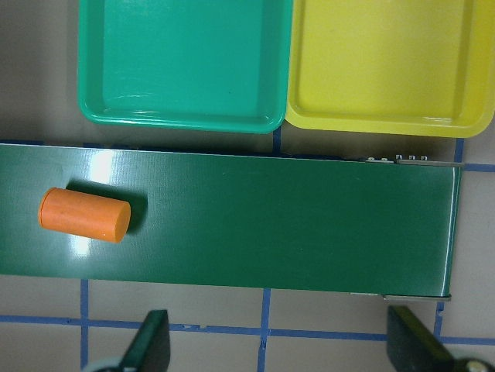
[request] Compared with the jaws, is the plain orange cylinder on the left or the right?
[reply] left
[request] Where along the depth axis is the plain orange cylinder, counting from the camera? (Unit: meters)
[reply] 0.377 m
